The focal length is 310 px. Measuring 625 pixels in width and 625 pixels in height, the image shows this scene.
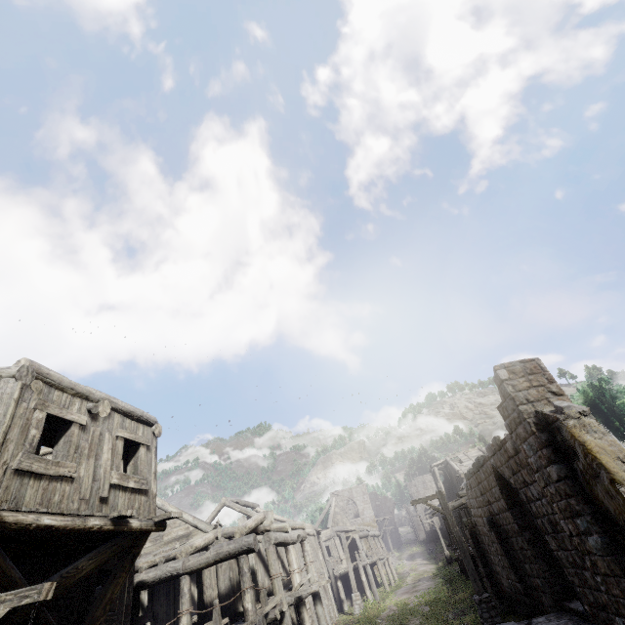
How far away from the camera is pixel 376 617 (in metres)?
18.5

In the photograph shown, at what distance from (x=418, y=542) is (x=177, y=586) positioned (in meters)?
65.7

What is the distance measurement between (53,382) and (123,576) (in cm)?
538

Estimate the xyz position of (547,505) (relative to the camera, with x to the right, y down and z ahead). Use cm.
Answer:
(682, 560, 907)

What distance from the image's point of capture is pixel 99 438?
26.4 feet

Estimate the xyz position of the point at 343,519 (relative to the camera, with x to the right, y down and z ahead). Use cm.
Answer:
(353, 2369, 3584)

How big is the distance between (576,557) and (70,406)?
1366 cm

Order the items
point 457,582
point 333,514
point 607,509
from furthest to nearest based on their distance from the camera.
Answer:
1. point 333,514
2. point 457,582
3. point 607,509

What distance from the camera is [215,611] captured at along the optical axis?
418 inches

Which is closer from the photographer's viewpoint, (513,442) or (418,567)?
(513,442)

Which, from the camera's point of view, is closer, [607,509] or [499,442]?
[607,509]

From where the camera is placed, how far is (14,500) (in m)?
5.79

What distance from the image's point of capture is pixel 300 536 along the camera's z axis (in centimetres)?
1636

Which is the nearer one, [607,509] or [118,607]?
[607,509]

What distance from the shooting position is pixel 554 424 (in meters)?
7.57

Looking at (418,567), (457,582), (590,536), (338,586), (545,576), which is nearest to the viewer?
(590,536)

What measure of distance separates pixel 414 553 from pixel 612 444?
61084mm

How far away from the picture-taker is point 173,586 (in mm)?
13469

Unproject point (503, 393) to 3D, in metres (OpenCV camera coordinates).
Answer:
(5.50, 2.32, 9.00)

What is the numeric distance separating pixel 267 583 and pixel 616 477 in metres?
16.4

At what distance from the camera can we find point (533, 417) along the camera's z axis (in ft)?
26.9

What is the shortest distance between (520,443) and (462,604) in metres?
14.4

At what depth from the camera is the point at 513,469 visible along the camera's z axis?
10.5 m
